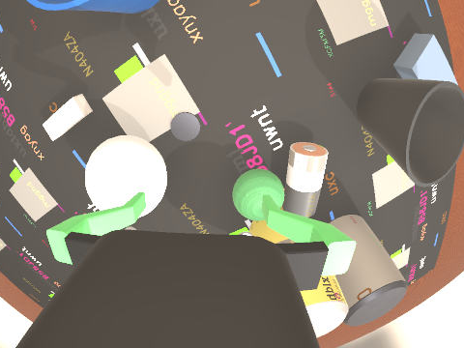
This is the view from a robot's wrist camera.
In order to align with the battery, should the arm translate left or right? right
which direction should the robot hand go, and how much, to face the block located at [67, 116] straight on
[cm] left 12.1 cm / up 4.9 cm
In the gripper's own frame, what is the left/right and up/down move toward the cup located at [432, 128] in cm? right 19.6 cm / up 4.8 cm
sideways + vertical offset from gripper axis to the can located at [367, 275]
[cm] right 14.1 cm / down 8.4 cm
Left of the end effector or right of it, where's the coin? left
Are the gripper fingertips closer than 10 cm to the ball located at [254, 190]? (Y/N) Y
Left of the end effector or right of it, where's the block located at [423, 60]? right
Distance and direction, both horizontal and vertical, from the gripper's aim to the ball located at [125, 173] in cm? left 5.3 cm / up 0.9 cm
